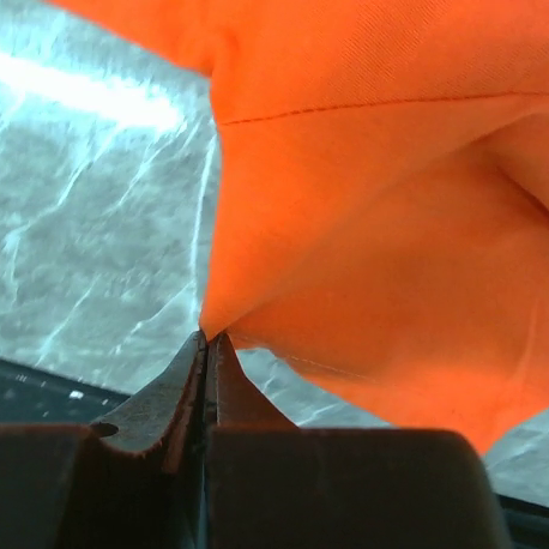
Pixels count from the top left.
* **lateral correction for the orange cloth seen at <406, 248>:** right
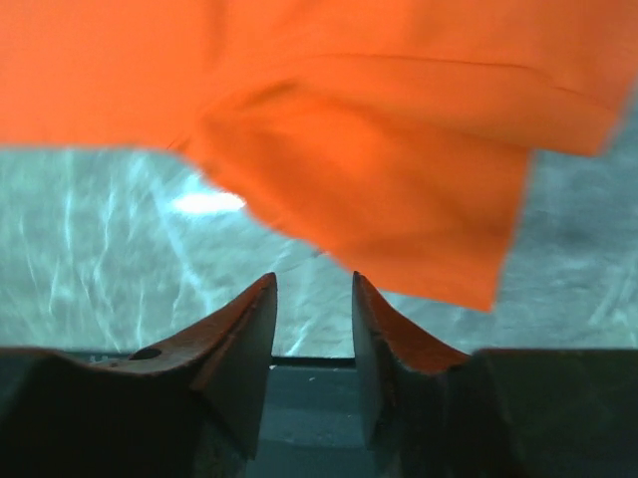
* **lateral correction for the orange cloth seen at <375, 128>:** right
